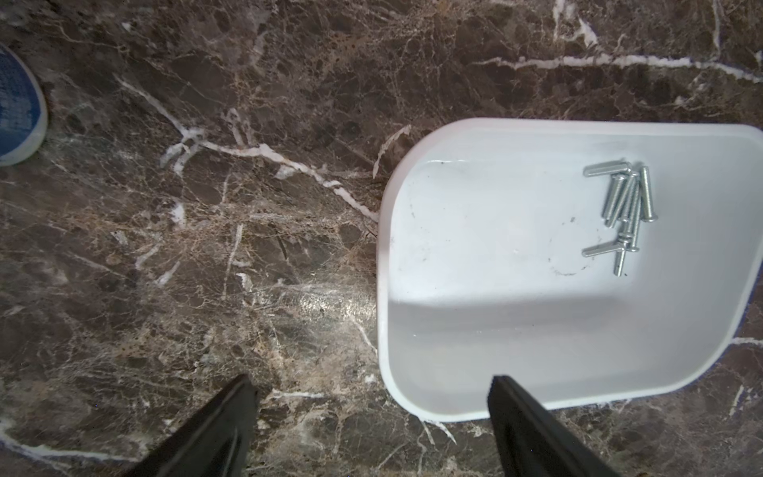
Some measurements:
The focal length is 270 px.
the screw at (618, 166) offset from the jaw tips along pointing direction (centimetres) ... 14.7
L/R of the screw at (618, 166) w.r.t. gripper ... right
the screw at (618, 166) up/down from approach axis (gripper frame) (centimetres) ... 4.1 up
